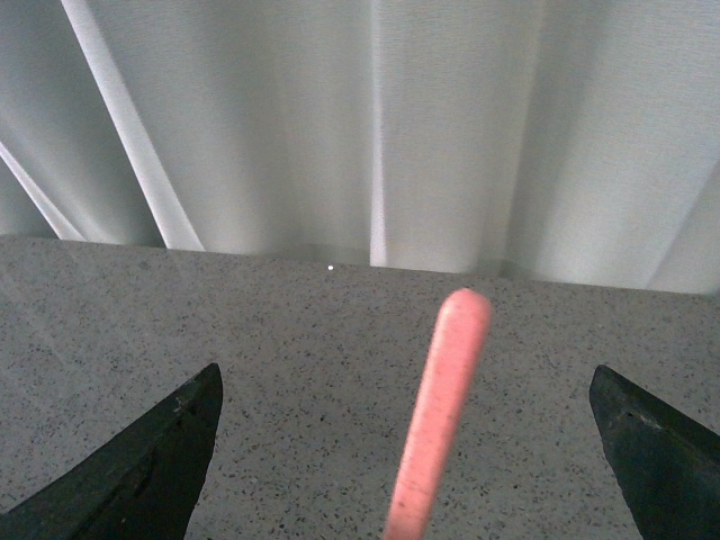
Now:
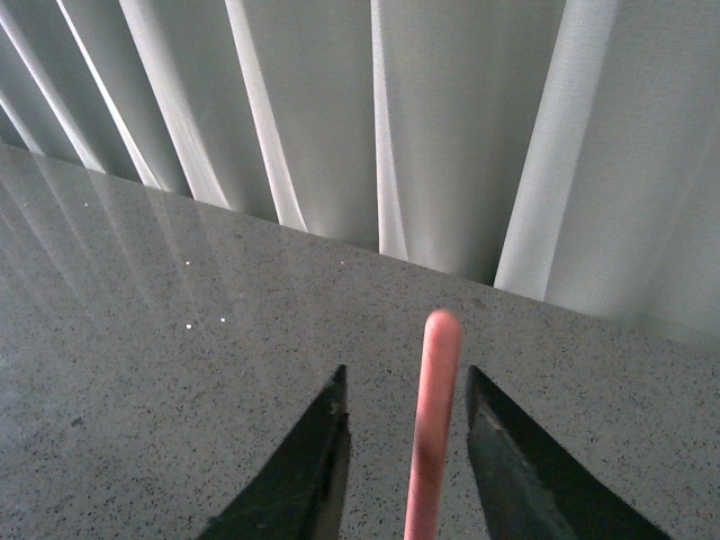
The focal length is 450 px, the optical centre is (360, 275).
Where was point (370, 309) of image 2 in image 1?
[32, 296]
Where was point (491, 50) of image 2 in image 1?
[48, 22]
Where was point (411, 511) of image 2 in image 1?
moved
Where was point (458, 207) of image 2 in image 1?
[99, 180]
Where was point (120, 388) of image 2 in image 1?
out of view
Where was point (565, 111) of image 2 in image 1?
[102, 76]
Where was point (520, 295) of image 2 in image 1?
[182, 251]
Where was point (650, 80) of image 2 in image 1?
[151, 40]
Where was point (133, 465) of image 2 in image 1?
out of view
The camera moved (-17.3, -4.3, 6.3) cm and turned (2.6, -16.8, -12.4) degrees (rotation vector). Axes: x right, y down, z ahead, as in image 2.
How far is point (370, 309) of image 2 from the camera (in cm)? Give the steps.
In image 1: (32, 296)
Lens distortion: small
Corrected for the turn = (32, 296) rotated by (-2.6, 16.8, 12.4) degrees = (202, 264)
Shift in x = 202 - 370 = -168 px
Pixels from centre = 202 - 360 = -158 px
Depth = (focal length * move right - pixels from centre * move ahead) / shift = (450 * (-17.3) - (-158) * 6.3) / (-168) = (-7785 - (-995.4)) / (-168) = -6789.6 / (-168) = 40.4 cm
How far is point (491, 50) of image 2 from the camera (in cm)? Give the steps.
In image 1: (48, 22)
Lens distortion: small
Corrected for the turn = (48, 22) rotated by (-2.6, 16.8, 12.4) degrees = (266, 38)
Shift in x = 266 - 491 = -225 px
Pixels from centre = 266 - 360 = -94 px
Depth = (focal length * move right - pixels from centre * move ahead) / shift = (450 * (-17.3) - (-94) * 6.3) / (-225) = (-7785 - (-592.2)) / (-225) = -7192.8 / (-225) = 32.0 cm
